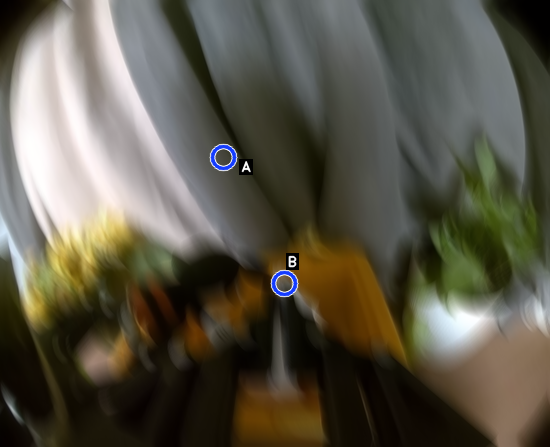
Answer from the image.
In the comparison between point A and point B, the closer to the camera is point B.
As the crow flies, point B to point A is 17 cm.
